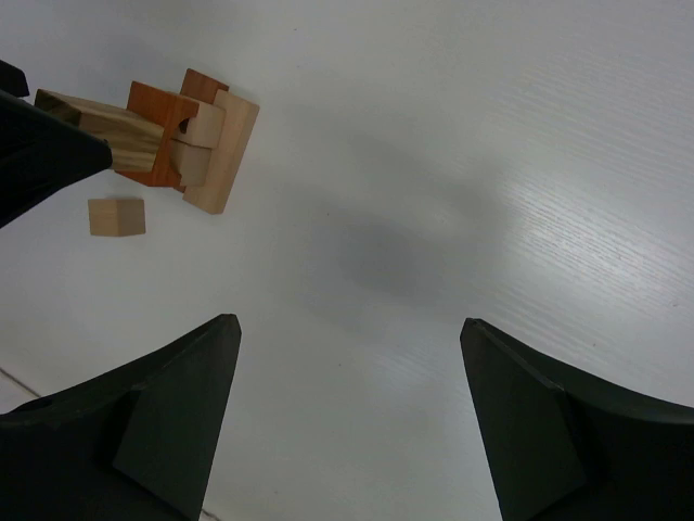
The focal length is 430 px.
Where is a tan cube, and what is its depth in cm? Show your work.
Pixel: (114, 217)
Endpoints: (116, 199), (116, 236)
Span in the image = 236 - 199 = 37 px
Physical span ≈ 2.9 cm
Distance from the camera = focal length × physical span / span in the image = 430 × 2.9 / 37 = 33.7 cm
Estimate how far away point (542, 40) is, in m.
0.263
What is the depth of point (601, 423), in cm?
6.5
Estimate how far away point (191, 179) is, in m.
0.310
